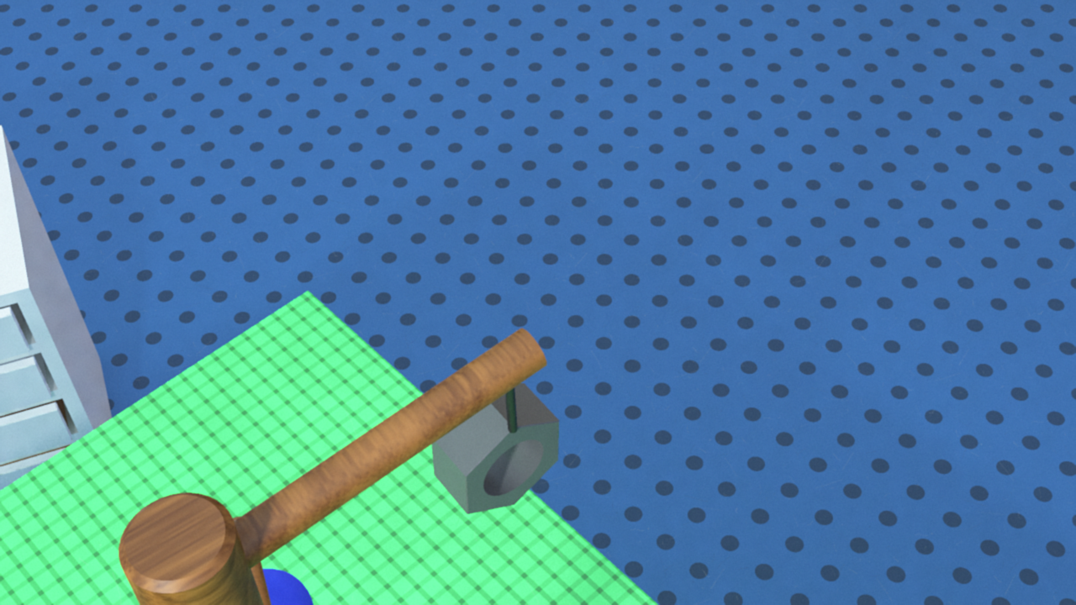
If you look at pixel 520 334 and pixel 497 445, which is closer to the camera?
pixel 520 334

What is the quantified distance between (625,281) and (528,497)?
106.9 cm

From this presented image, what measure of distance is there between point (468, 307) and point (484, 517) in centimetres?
104.7

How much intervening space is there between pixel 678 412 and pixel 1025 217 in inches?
24.44

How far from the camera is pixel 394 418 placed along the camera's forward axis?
1.146 feet

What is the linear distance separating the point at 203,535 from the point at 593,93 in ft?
6.428

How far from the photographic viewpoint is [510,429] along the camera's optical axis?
1.248ft

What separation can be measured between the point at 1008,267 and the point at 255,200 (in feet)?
3.578

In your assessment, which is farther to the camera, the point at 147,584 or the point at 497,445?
the point at 497,445

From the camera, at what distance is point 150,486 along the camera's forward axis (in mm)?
937

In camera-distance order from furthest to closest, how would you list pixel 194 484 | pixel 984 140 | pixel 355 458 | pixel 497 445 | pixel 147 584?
1. pixel 984 140
2. pixel 194 484
3. pixel 497 445
4. pixel 355 458
5. pixel 147 584

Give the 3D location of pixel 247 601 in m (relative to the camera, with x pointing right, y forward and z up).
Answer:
(-0.069, 0.336, -0.071)

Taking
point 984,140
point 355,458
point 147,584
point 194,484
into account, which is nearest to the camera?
point 147,584

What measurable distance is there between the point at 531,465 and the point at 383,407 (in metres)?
0.579

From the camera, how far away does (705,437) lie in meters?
1.794

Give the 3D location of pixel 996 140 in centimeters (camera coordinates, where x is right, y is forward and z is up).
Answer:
(69.5, 213.8, 24.5)

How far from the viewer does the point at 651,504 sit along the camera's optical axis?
1730 millimetres

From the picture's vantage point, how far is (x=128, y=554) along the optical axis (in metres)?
0.319

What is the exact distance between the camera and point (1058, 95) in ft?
7.221

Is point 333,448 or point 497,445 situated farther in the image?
point 333,448

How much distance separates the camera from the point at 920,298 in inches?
76.20

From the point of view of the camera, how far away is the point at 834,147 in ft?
7.016

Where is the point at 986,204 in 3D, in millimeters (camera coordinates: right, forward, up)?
(652, 2050, 142)
